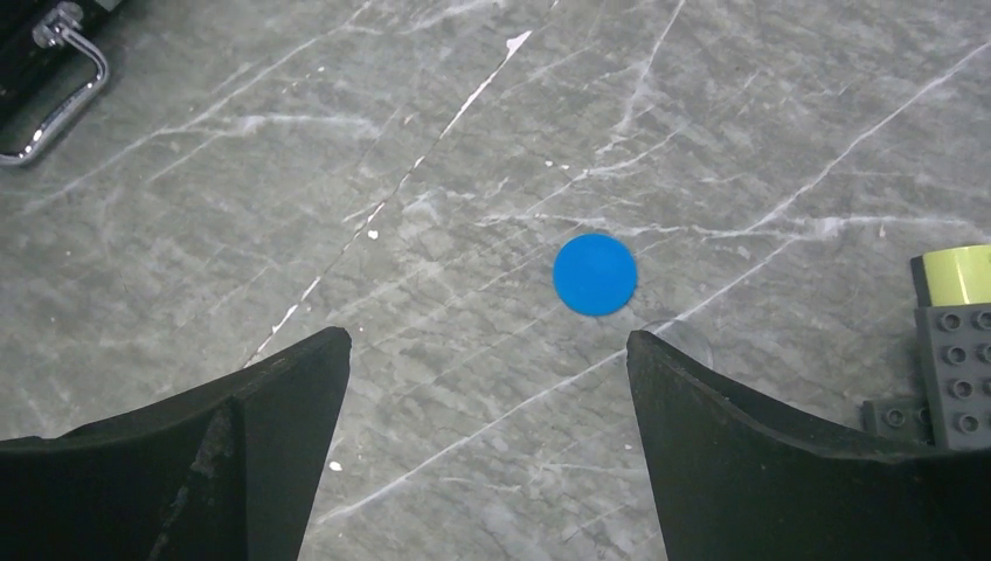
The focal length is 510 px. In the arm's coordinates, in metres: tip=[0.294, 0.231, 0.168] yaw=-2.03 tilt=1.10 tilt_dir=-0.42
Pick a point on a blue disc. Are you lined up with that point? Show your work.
Blue disc: pixel (593, 263)
Where the gripper would land, going straight down: (516, 369)
Gap right in the picture ≈ 0.047 m
Gap up in the picture ≈ 0.063 m
Picture right, in the arm's axes = (cos(yaw), sin(yaw)) = (cos(-2.03), sin(-2.03)) = (-0.443, -0.896)
Picture up, in the arm's axes = (-sin(yaw), cos(yaw)) = (0.896, -0.443)
Move = gap right × picture right + gap up × picture up = 0.047 × (-0.443, -0.896) + 0.063 × (0.896, -0.443) = (0.036, -0.070) m
Target = tip + move = (0.294, 0.231) + (0.036, -0.070) = (0.330, 0.161) m
Distance to move = √(0.036² + (-0.070)²) = 0.079 m
Lined up (within 0.02 m)? 0.079 ≥ 0.02, so no
